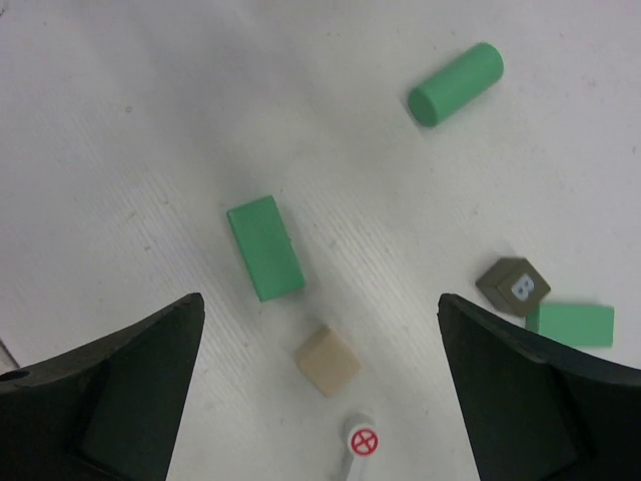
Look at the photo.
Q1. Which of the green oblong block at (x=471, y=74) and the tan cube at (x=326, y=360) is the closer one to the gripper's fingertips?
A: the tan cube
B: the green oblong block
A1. A

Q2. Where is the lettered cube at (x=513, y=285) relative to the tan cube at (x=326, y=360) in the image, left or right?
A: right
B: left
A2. A

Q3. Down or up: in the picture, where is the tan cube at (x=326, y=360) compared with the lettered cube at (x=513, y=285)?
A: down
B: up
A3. A

